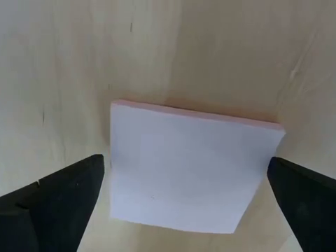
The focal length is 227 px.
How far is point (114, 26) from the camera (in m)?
0.085
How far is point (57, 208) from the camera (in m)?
0.070
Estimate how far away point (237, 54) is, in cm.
8.8
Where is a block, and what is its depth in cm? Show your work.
Position in the image: (192, 168)
Edges: (111, 158), (260, 181)
Size in the image = √((260 − 111)² + (181 − 158)²) = 151 px
Physical size ≈ 7.8 cm
Distance = focal length × physical size / size in the image = 227 × 7.8 / 151 = 11.7 cm
